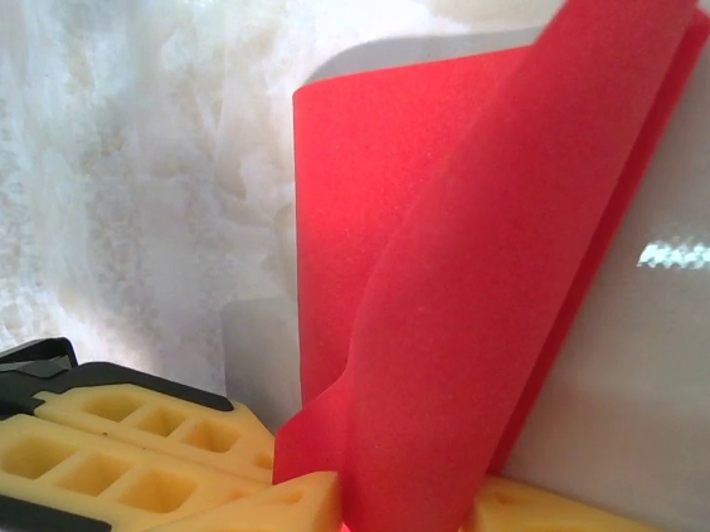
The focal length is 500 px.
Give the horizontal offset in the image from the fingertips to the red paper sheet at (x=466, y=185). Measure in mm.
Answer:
About 10 mm right, I think.
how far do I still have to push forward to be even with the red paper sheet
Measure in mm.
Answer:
It's 7 mm.
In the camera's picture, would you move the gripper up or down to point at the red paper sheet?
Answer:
That's a move up.
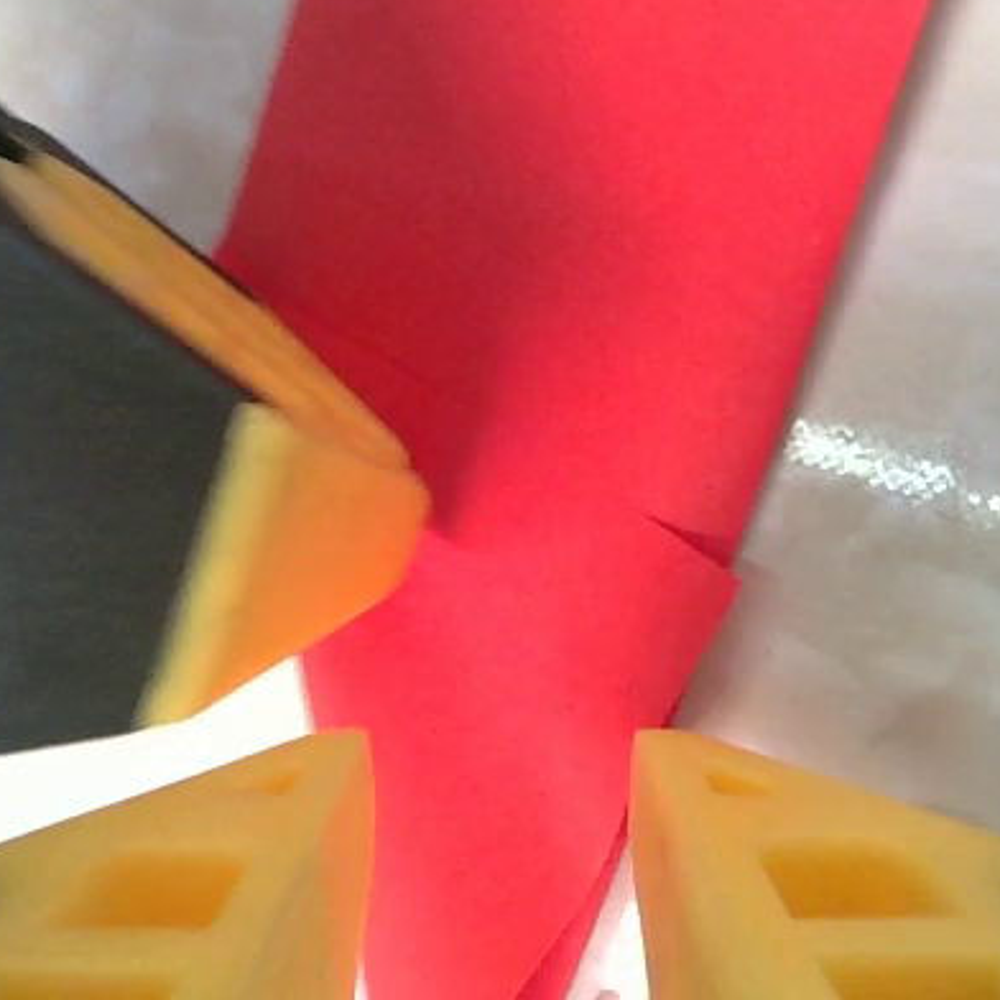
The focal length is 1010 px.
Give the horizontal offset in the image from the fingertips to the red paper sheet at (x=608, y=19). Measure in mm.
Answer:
About 13 mm right, I think.
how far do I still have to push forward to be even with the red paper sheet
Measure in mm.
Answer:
It's 64 mm.
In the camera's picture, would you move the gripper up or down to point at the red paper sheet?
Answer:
That's a move up.
